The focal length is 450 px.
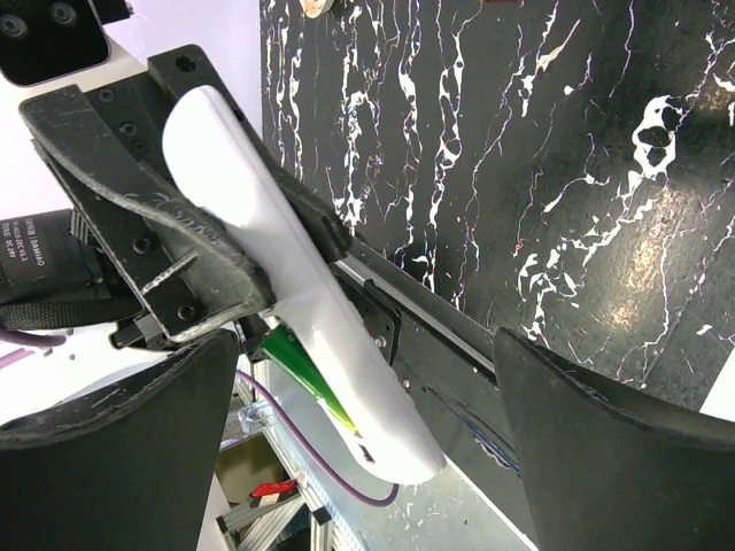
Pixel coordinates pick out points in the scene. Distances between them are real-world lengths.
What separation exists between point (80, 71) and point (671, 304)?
321 millimetres

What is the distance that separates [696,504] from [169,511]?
9.8 cm

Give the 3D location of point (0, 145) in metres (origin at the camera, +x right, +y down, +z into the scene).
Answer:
(-0.442, -0.161, 0.530)

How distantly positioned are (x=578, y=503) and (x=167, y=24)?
2.206 ft

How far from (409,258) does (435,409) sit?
0.16m

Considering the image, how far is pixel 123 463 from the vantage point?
79mm

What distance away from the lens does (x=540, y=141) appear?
12.04 inches

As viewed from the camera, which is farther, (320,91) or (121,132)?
(320,91)

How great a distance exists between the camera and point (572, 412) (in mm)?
91

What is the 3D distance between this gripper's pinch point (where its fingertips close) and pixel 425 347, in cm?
31.9

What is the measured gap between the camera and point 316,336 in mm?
133

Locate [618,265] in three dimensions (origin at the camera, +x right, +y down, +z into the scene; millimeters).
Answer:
(155, -9, 281)

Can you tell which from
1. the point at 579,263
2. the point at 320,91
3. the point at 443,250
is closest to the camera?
the point at 579,263

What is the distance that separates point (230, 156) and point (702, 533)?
127 millimetres

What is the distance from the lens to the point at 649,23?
23.8 centimetres

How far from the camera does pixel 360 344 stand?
0.13 m

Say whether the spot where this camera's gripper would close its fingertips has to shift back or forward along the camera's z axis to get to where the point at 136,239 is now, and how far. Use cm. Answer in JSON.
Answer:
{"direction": "forward", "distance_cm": 1.9}

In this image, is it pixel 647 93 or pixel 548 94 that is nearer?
pixel 647 93

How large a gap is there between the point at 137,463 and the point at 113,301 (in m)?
0.20

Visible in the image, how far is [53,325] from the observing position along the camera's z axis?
23.7 cm

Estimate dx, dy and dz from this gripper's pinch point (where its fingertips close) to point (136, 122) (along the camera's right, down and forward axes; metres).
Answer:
(-0.092, -0.082, 0.028)

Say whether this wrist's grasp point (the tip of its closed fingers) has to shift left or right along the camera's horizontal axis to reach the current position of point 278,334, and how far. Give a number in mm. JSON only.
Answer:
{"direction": "left", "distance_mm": 28}

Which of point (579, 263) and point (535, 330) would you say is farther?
point (535, 330)

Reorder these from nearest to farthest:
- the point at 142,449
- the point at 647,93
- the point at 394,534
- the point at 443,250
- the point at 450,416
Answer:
the point at 142,449 < the point at 647,93 < the point at 443,250 < the point at 450,416 < the point at 394,534

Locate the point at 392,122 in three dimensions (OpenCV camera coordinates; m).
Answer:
(0.019, -0.150, 0.425)

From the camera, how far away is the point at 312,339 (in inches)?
5.27

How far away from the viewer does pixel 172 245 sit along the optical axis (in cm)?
15.8
